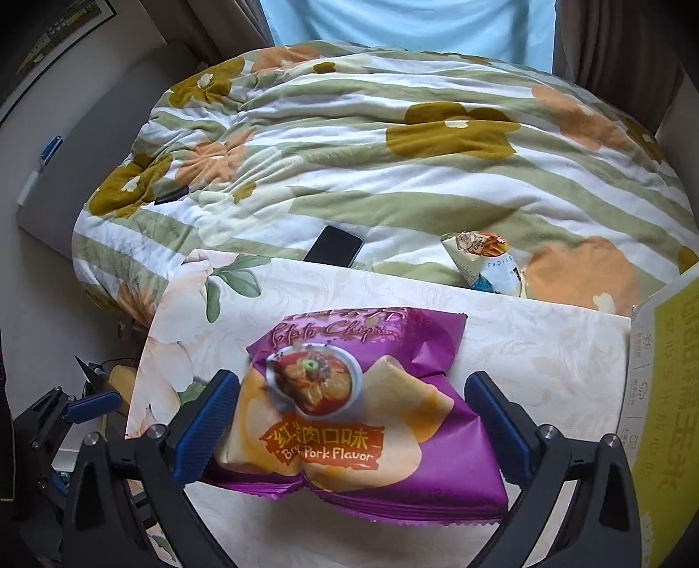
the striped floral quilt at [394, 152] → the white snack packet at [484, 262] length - 29.3 cm.
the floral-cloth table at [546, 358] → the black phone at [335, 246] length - 34.2 cm.
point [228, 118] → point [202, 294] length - 79.7 cm.
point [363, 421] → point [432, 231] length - 34.9 cm.
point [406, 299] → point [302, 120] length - 61.7 cm.
